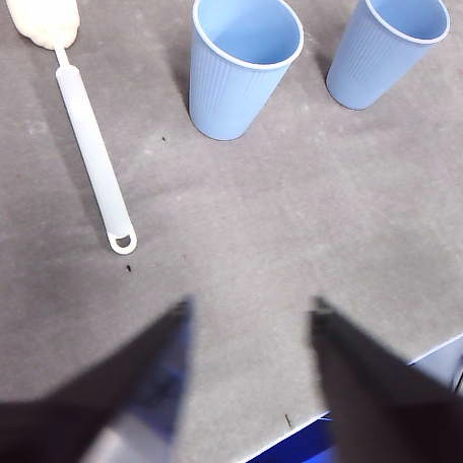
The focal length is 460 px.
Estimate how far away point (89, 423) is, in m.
0.067
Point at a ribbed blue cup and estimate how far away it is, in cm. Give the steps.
Position in the image: (400, 18)
Endpoints: (352, 13), (408, 69)
Span in the image = √((408 - 352)² + (69 - 13)²) = 79 px
Real span ≈ 6.8 cm
Depth = focal length × real span / span in the image = 460 × 6.8 / 79 = 39.6 cm
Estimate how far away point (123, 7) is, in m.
0.453
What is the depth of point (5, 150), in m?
0.357
